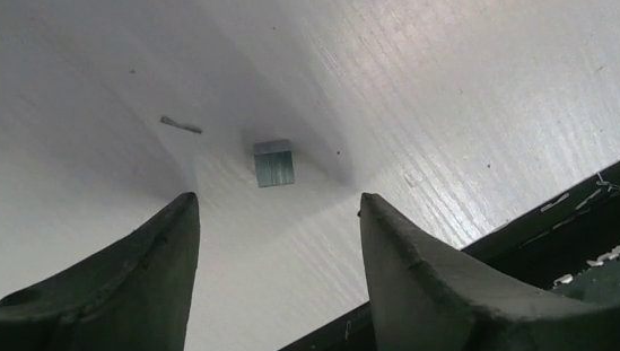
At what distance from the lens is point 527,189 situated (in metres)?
0.171

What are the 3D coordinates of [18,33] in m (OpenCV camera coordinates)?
(-0.073, -0.036, 0.116)

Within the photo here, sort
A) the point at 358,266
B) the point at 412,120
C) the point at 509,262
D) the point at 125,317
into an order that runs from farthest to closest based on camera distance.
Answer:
the point at 509,262 > the point at 358,266 > the point at 412,120 > the point at 125,317

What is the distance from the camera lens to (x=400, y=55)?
136 mm

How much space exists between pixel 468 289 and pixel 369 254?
59mm

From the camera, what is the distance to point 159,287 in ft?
0.331

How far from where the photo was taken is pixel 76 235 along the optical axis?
15.3cm

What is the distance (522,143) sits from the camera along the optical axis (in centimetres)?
15.9

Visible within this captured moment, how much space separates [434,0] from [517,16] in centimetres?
2.5

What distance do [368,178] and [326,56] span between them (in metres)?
0.044

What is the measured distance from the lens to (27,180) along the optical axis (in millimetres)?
140

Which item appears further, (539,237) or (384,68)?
(539,237)

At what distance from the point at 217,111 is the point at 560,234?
14.5 cm

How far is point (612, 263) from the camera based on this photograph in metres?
0.195

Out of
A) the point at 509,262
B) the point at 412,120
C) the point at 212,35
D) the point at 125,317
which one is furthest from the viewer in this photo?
the point at 509,262

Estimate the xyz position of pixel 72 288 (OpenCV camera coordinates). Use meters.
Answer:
(-0.038, 0.018, 0.077)

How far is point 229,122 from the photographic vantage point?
0.139m

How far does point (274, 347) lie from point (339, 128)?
0.100 meters

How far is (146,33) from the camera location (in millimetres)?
121

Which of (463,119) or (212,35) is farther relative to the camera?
(463,119)

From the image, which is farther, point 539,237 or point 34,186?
point 539,237

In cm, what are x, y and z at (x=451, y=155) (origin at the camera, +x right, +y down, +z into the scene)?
(4.5, -0.7, 15.8)

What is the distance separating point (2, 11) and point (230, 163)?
0.234 feet
